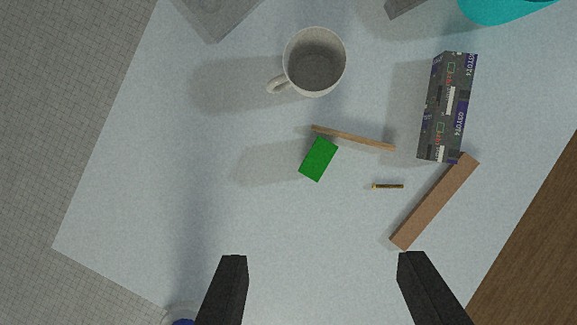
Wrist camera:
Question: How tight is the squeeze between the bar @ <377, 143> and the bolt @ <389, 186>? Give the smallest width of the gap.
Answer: 45mm.

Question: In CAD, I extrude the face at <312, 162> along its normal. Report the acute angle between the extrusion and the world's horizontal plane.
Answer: 90 degrees.

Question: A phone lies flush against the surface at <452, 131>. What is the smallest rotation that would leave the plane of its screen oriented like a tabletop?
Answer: 0 degrees.

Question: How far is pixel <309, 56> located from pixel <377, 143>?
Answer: 152mm.

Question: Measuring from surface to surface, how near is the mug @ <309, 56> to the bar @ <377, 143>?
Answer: 35mm.

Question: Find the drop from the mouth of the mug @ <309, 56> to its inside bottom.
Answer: 88mm.

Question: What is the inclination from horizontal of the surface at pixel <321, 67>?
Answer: 0 degrees.

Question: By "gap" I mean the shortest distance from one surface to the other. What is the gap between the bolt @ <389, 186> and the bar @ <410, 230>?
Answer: 31mm.

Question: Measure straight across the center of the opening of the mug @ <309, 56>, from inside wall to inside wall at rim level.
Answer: 69mm.

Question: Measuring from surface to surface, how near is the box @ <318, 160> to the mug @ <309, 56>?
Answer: 48mm.

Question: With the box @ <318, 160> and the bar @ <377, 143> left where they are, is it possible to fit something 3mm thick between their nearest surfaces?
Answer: Yes.

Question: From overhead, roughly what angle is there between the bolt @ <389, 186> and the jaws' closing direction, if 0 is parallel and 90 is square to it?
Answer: 1 degree.

